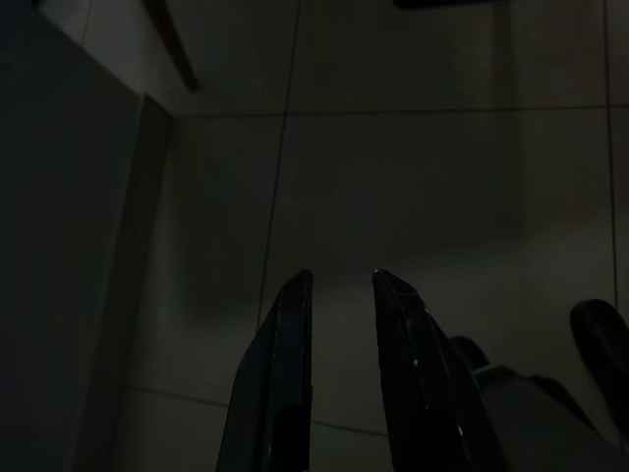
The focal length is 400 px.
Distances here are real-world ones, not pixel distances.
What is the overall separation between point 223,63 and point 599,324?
87.4 cm

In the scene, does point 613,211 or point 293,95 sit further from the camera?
point 293,95

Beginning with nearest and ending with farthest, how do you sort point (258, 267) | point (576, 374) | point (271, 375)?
point (271, 375), point (576, 374), point (258, 267)

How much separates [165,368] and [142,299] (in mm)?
151

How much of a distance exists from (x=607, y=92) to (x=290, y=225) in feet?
2.008

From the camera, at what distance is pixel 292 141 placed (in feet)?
2.679

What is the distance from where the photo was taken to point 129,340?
0.830 metres

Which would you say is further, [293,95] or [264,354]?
[293,95]

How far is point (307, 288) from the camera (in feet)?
0.336

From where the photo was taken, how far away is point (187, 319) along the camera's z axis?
0.808 meters

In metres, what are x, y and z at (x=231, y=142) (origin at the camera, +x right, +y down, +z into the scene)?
(-0.182, -0.203, 0.852)

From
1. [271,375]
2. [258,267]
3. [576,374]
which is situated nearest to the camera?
[271,375]

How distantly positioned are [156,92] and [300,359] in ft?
3.231

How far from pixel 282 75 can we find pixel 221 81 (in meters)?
0.144

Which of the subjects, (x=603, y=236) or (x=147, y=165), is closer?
(x=603, y=236)

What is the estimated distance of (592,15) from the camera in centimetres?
72.2

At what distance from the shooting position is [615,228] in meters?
0.640

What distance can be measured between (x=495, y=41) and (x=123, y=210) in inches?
31.55

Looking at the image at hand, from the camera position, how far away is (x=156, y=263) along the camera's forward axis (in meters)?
0.841

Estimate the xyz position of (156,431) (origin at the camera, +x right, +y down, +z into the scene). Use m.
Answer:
(-0.320, 0.391, 0.791)

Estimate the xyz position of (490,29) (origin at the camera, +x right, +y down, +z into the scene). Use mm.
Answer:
(339, -400, 765)

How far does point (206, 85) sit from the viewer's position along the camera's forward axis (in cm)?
89.3

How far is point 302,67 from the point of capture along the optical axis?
0.840 metres
